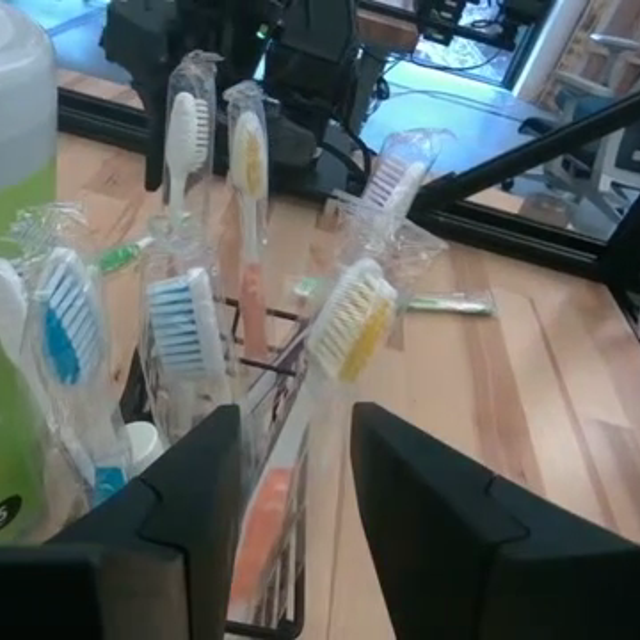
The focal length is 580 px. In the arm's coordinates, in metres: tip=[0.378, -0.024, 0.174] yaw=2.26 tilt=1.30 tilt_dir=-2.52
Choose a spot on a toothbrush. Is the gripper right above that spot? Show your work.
Toothbrush: at (187, 132)
Spot straight below the gripper: below the picture
Error right in the picture ≈ -0.036 m
Error up in the picture ≈ 0.156 m
Picture right, in the arm's axes = (cos(yaw), sin(yaw)) = (cos(2.26), sin(2.26)) = (-0.636, 0.772)
Picture up, in the arm's axes = (-sin(yaw), cos(yaw)) = (-0.772, -0.636)
Move = error right × picture right + error up × picture up = -0.036 × (-0.636, 0.772) + 0.156 × (-0.772, -0.636) = (-0.098, -0.127) m
Goal = tip + move = (0.378, -0.024) + (-0.098, -0.127) = (0.280, -0.151) m
Length of the move = √((-0.098)² + (-0.127)²) = 0.160 m
Lined up (within 0.02 m)? 0.160 ≥ 0.02, so no
